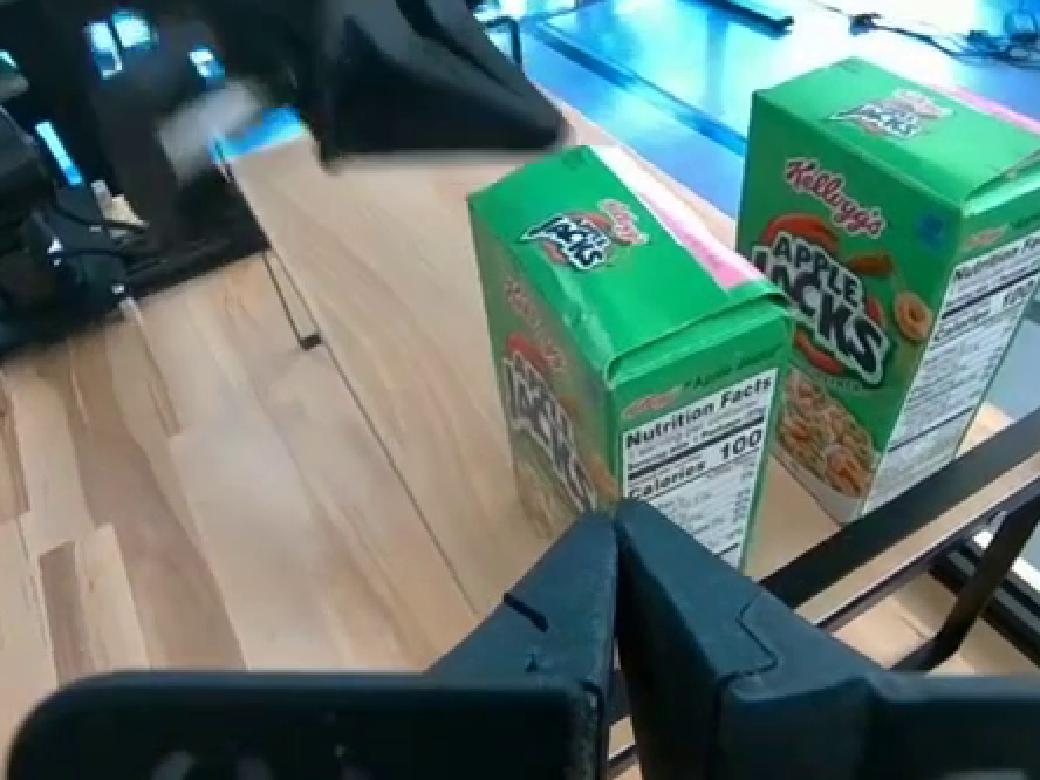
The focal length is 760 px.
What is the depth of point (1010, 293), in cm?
19.0
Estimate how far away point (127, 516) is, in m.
0.467
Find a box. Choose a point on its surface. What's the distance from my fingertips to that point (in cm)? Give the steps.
Where the fingertips would meet: at (612, 528), depth ≈ 10.9 cm
Box: at (912, 188), depth ≈ 16.8 cm
Ahead = object depth − fingertip depth = 16.8 − 10.9 = 5.9 cm
Right of the fingertips ≈ 7.3 cm
Down from the fingertips ≈ -6.6 cm
Total distance = √(ahead² + right² + down²) = √(5.9² + 7.3² + (-6.6)²) = 11.5 cm
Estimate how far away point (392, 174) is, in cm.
42.7
